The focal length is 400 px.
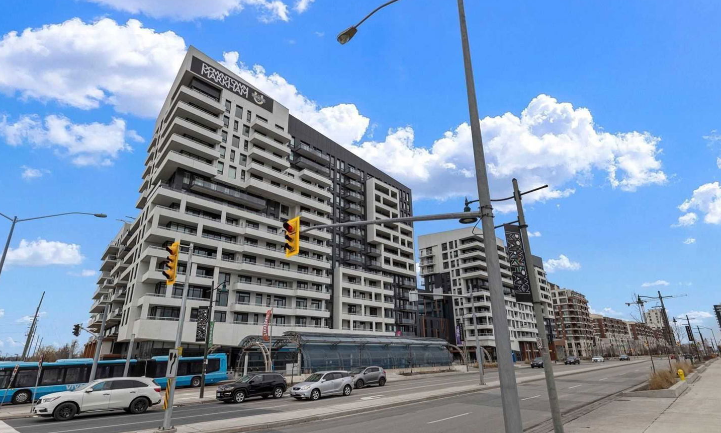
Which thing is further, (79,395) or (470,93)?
(79,395)

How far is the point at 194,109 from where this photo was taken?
5744 cm

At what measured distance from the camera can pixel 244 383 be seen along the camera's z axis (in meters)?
26.7

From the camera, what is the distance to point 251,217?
60.5 meters

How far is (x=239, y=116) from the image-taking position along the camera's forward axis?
65.2 m

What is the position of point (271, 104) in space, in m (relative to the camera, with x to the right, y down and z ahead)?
(-15.89, -19.99, 71.40)

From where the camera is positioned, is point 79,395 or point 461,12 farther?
point 79,395

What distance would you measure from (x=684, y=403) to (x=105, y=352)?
73.2m

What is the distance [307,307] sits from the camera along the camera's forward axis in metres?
64.9

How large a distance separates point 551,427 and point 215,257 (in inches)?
1933

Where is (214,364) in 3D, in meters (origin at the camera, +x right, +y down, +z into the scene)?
(-13.80, 13.91, 38.31)

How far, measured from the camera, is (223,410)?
22.2m

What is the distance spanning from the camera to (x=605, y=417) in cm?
1557

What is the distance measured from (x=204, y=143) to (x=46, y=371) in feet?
123

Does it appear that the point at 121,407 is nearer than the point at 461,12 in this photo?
No

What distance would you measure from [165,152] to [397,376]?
44422 millimetres

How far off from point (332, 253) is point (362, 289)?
9.30 metres

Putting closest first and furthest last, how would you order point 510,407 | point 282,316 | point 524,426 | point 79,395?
point 510,407, point 524,426, point 79,395, point 282,316

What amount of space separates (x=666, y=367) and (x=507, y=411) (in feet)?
147

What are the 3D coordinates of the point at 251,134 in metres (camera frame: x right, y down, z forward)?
(-18.08, -13.63, 66.08)

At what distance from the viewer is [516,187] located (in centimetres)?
1264

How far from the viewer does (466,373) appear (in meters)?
54.6

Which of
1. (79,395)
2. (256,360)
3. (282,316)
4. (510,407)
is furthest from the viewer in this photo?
(282,316)
